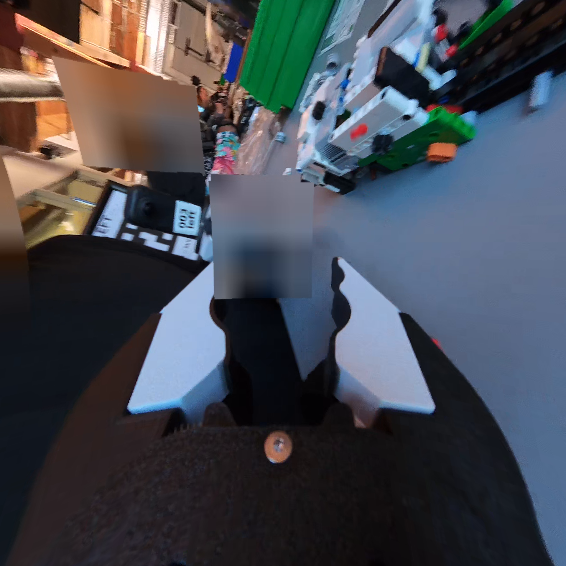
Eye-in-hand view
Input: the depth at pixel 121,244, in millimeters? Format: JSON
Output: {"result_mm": 370}
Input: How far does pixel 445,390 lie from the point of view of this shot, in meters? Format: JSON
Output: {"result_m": 0.064}
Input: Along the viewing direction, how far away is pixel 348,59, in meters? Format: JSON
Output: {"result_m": 0.317}
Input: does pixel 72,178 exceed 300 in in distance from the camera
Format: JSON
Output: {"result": false}
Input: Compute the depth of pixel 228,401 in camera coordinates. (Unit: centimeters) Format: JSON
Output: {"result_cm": 23.8}
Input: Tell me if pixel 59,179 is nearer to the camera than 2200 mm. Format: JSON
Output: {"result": false}
